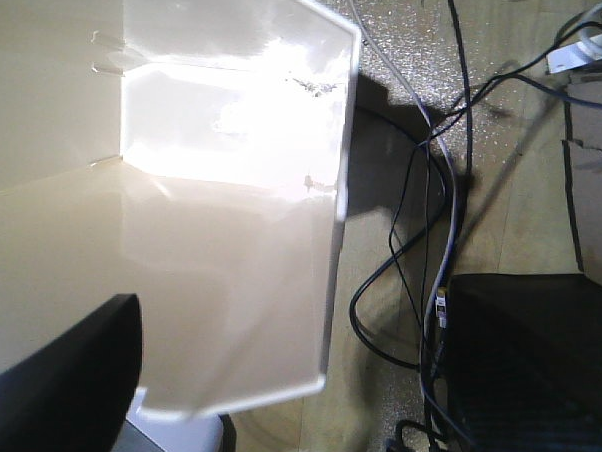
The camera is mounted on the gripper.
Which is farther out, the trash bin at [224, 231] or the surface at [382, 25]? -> The surface at [382, 25].
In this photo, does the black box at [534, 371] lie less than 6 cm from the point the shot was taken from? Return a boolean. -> False
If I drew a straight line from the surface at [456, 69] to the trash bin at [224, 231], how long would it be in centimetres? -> 39.8 cm.
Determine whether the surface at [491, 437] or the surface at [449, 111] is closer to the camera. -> The surface at [491, 437].
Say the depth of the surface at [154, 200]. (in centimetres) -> 55.6 cm.
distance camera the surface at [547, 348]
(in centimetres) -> 9.2 cm.
